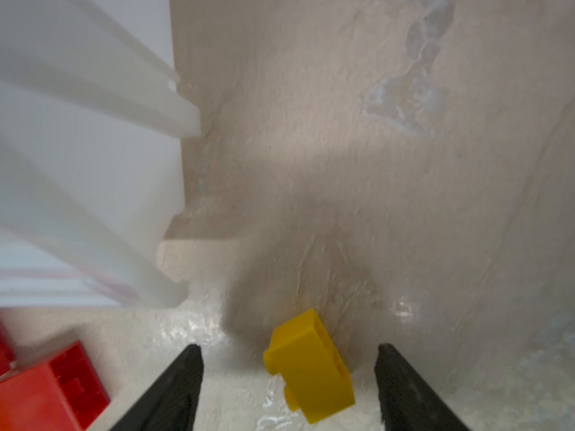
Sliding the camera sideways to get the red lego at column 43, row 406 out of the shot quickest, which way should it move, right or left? right
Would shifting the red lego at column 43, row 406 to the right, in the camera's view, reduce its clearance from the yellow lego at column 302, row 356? yes
